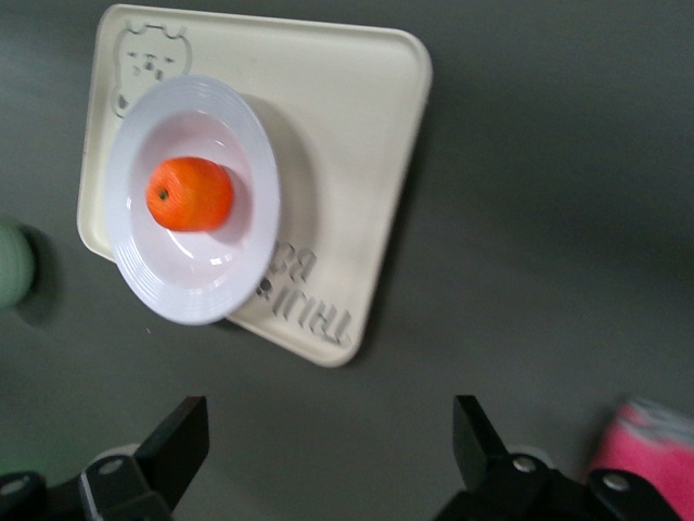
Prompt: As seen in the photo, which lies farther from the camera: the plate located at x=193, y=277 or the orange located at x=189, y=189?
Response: the plate

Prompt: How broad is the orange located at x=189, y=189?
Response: about 2.9 inches

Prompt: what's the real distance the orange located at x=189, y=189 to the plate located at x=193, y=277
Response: about 3.8 inches

